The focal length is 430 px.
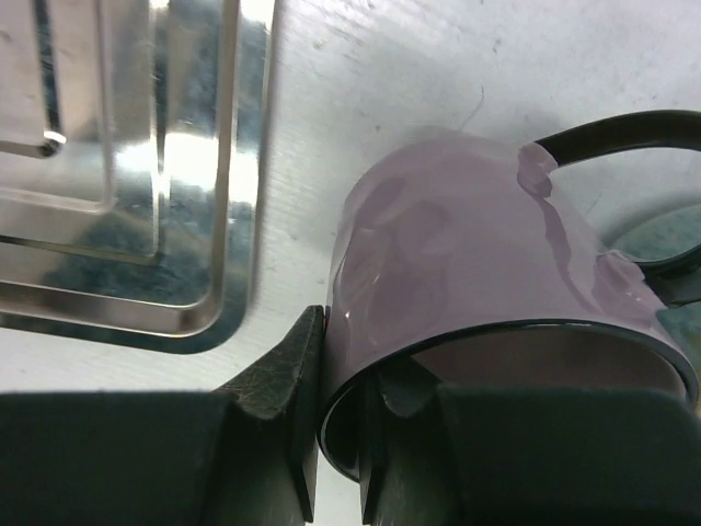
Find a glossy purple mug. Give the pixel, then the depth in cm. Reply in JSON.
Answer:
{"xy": [471, 252], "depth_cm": 9.2}

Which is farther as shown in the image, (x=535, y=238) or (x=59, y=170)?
(x=59, y=170)

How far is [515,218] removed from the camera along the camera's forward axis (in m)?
0.098

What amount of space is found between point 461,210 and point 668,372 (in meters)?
0.065

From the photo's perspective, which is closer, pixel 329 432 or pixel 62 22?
pixel 329 432

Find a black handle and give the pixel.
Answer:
(624, 130)

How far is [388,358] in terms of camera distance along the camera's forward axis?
3.54 inches

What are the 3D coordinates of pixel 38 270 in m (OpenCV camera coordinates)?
(-0.148, 0.004, 0.204)

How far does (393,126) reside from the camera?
0.567 feet

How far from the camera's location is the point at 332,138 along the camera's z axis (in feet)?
0.576

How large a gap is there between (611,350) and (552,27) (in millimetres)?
117

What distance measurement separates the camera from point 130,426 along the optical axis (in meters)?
0.032

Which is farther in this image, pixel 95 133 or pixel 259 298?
pixel 259 298

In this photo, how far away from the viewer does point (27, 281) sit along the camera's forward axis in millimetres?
207

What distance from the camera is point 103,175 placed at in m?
0.184

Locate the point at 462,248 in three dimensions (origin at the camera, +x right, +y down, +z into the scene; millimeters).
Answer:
(25, -3, 94)

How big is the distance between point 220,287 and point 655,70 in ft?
0.653

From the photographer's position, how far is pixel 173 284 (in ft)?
0.676

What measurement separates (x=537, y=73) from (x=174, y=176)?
152 millimetres
